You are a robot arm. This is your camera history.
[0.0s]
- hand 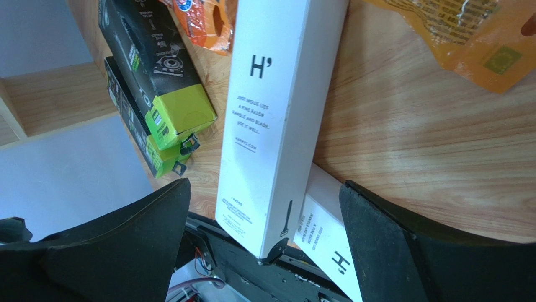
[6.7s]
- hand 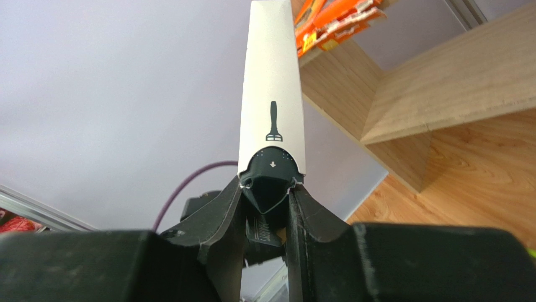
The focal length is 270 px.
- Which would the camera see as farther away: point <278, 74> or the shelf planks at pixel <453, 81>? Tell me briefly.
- Farther: the shelf planks at pixel <453, 81>
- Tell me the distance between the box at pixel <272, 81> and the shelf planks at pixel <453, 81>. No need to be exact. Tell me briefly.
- About 16 inches apart.
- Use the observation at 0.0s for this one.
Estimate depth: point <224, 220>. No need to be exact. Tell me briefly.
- The camera is 8 inches from point <224, 220>.
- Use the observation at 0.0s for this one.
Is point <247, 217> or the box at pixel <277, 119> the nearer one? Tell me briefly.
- Going with the box at pixel <277, 119>.
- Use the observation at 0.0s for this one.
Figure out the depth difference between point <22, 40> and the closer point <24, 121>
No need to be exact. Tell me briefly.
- Around 5 inches, I think.
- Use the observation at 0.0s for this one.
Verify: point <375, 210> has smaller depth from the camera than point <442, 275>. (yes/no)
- No
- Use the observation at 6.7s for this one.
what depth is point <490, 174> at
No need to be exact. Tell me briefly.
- Somewhere near 20 inches.
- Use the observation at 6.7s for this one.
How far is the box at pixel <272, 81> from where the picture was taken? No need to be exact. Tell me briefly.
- The camera is 6 inches from the box at pixel <272, 81>.
